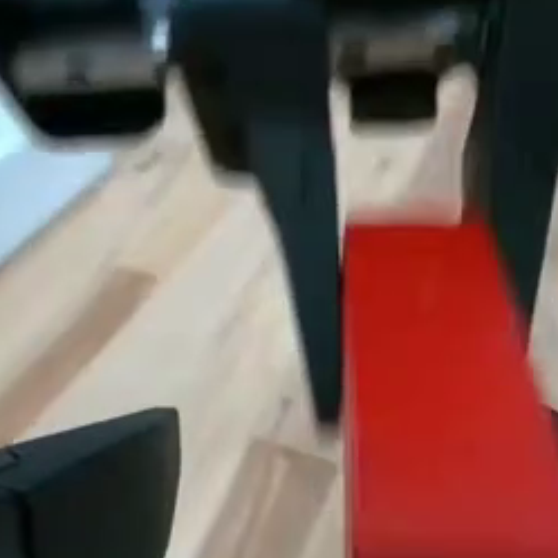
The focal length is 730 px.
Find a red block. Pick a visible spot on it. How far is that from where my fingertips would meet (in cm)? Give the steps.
Where the fingertips would meet: pixel (339, 440), depth: about 11.0 cm
Red block: pixel (476, 536), depth: about 7.3 cm
Forward = object depth - fingertip depth = 7.3 - 11.0 = -3.7 cm
Right of the fingertips: about 1.0 cm
Down from the fingertips: about 0.3 cm
Straight-line distance = sqrt(forward^2 + right^2 + down^2) = sqrt((-3.7)^2 + 1.0^2 + 0.3^2) = 3.8 cm
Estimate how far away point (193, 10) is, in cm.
13.4
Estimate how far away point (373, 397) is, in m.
0.092
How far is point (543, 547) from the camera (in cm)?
7.2
